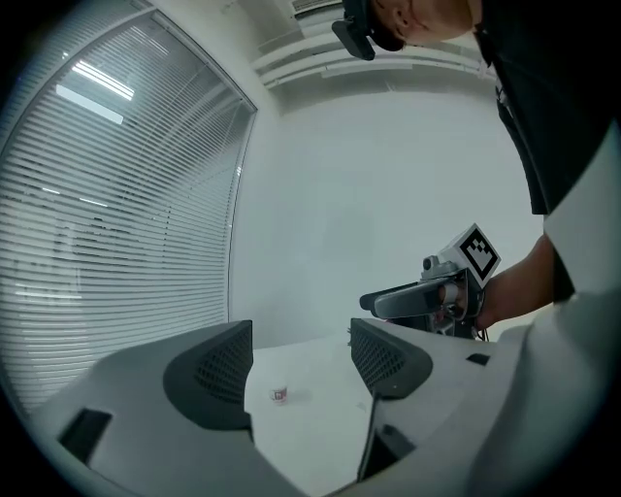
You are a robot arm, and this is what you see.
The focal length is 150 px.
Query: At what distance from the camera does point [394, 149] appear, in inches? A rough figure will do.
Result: 32 inches
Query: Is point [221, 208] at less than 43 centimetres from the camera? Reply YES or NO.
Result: NO
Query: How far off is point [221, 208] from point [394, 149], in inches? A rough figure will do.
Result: 45 inches
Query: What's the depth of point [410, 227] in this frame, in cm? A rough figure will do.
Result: 73 centimetres
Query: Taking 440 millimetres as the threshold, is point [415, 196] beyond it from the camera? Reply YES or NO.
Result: YES
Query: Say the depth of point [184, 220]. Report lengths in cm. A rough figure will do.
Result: 53 centimetres
